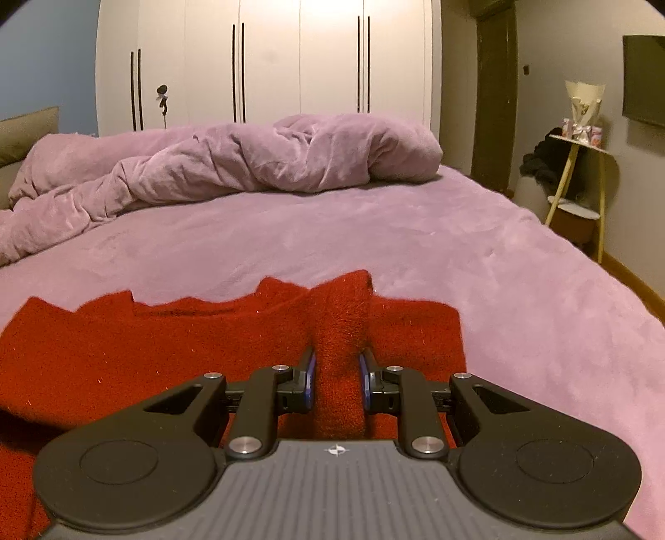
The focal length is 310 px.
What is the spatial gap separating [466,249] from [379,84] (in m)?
1.726

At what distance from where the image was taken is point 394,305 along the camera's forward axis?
0.231 meters

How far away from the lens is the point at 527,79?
1956 millimetres

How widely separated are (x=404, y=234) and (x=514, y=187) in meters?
2.740

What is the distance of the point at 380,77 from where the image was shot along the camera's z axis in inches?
64.57

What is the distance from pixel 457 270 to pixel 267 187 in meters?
0.540

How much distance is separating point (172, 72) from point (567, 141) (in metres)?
2.485

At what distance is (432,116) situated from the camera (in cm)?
176.1

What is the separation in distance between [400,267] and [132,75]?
7.804ft

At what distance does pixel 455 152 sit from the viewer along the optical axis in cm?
338.8

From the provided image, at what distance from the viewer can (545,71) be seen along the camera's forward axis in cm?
167.1

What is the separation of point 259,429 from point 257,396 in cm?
1.7

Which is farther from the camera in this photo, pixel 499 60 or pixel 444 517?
pixel 499 60

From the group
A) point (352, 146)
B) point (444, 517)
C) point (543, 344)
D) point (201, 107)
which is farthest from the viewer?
point (201, 107)

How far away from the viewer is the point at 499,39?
2.174 meters

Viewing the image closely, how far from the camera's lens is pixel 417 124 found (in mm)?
717

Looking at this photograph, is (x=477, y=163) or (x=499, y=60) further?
(x=477, y=163)

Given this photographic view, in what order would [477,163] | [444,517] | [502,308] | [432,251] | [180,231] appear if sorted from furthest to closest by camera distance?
[477,163], [180,231], [432,251], [502,308], [444,517]

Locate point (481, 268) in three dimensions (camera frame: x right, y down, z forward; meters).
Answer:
(0.180, -0.015, 0.359)

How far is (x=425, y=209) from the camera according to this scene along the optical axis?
0.567 meters

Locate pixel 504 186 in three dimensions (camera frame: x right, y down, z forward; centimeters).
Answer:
(170.6, -94.5, 272.9)

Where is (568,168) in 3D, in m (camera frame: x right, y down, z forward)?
(1.364, -0.655, 1.361)
